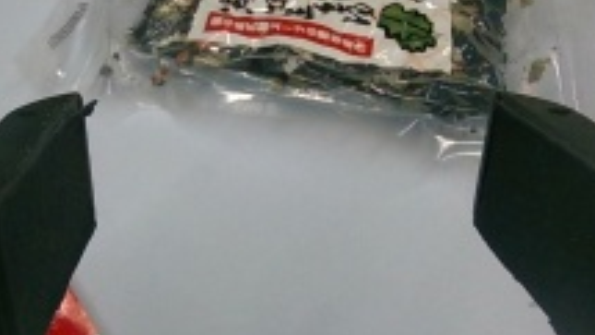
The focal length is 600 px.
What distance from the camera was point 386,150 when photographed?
0.842 ft

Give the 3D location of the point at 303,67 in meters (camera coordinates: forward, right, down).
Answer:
(0.259, 0.002, -0.043)

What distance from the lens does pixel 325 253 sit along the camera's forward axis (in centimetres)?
22.4

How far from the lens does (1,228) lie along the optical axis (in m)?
0.070

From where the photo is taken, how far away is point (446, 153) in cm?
25.5

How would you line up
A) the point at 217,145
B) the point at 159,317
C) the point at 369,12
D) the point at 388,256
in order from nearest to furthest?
the point at 159,317, the point at 388,256, the point at 217,145, the point at 369,12

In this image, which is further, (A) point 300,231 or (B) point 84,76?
(B) point 84,76

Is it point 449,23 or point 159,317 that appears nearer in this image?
point 159,317

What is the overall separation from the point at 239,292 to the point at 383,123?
0.102 metres

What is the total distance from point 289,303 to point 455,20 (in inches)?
6.36

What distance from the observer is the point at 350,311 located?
21.0 centimetres

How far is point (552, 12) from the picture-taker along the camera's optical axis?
299 millimetres

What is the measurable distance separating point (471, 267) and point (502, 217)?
128 mm

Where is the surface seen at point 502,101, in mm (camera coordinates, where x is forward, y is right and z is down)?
(103, 34, -11)

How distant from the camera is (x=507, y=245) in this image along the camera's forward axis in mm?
103

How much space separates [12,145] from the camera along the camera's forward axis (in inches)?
3.32

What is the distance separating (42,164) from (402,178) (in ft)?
0.596

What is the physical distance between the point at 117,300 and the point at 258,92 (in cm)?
10.5

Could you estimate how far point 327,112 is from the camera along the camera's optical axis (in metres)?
0.267

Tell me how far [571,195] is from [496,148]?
0.74 inches

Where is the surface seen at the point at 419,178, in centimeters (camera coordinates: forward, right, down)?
(24.8, 4.9, 0.4)

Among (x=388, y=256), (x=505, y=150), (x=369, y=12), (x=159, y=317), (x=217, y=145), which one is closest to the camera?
(x=505, y=150)

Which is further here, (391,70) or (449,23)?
(449,23)
